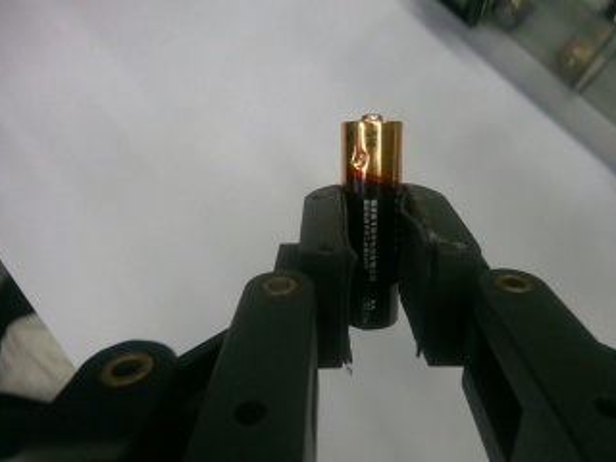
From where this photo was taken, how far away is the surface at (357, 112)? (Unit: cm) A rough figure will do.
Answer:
17 centimeters
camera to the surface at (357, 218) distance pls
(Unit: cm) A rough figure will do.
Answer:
9 centimeters
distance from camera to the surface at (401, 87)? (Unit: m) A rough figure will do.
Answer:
0.17 meters
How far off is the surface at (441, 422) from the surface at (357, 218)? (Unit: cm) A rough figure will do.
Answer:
10 centimeters
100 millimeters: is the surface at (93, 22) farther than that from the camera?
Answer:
Yes
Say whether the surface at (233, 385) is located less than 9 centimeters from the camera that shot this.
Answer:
Yes
